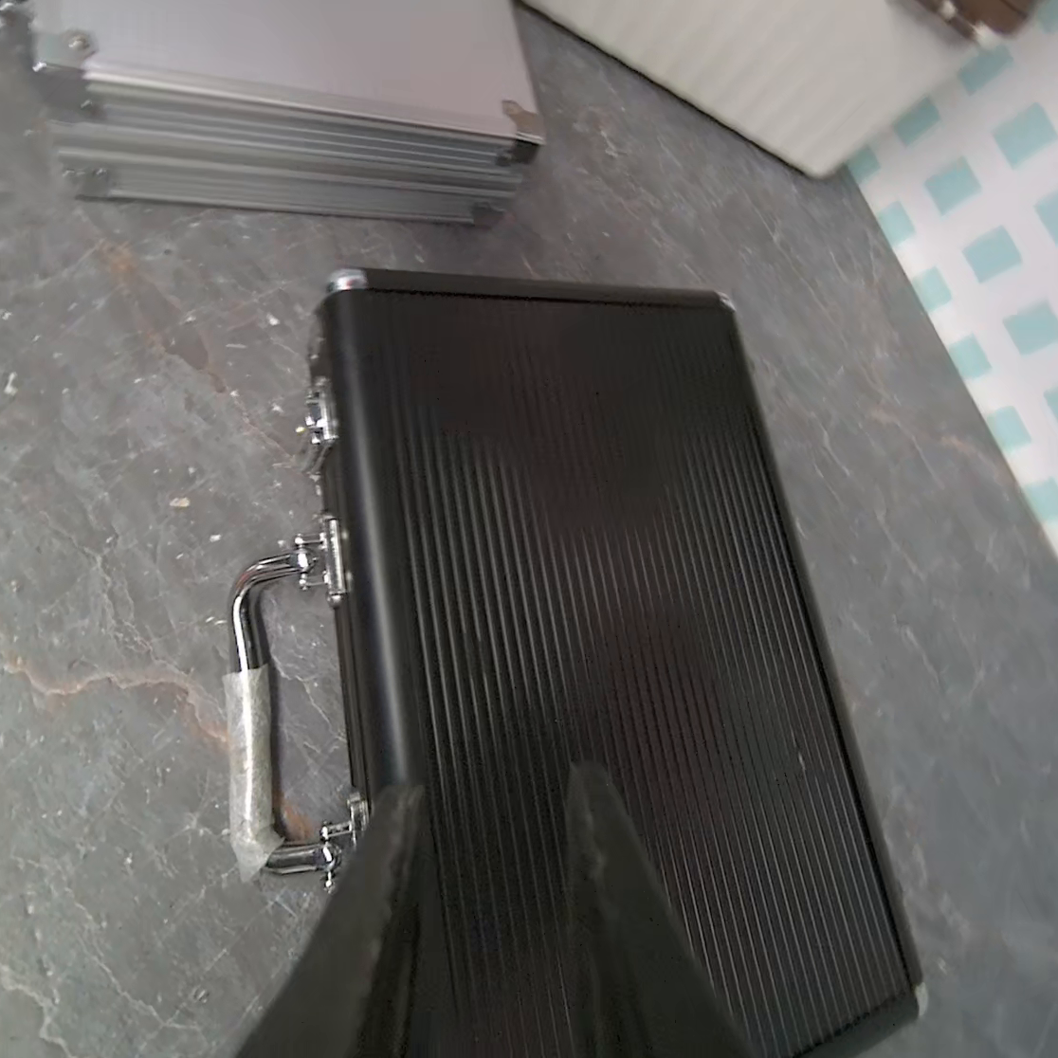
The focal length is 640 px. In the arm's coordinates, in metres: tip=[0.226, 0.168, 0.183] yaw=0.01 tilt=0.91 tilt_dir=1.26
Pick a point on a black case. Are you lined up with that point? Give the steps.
Black case: at (580, 613)
Where the gripper would land if lowered straight down: (316, 778)
Error right in the picture ≈ 0.081 m
Error up in the picture ≈ 0.055 m
Picture right, in the arm's axes = (cos(yaw), sin(yaw)) = (cos(0.01), sin(0.01)) = (1.000, 0.010)
Picture up, in the arm's axes = (-sin(yaw), cos(yaw)) = (-0.010, 1.000)
Move = error right * picture right + error up * picture up = 0.081 * (1.000, 0.010) + 0.055 * (-0.010, 1.000) = (0.080, 0.056) m
Goal = tip + move = (0.226, 0.168) + (0.080, 0.056) = (0.306, 0.224) m
Distance to move = sqrt(0.080^2 + 0.056^2) = 0.098 m
Lined up (within 0.02 m)? 0.098 >= 0.02, so no
